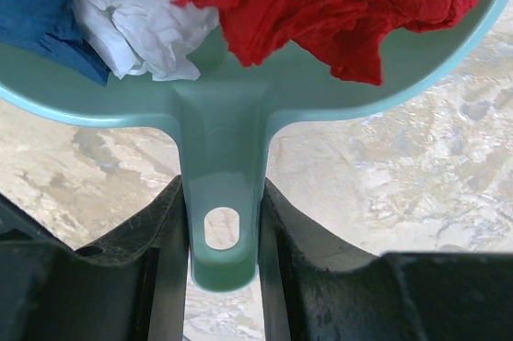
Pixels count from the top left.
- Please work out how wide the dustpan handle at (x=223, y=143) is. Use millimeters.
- approx. 26 mm
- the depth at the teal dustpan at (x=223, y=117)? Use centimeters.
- approx. 10.6 cm
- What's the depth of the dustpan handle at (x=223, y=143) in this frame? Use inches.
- approx. 4.3 in
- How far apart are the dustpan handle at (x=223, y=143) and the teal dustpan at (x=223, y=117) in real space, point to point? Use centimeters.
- approx. 0.8 cm
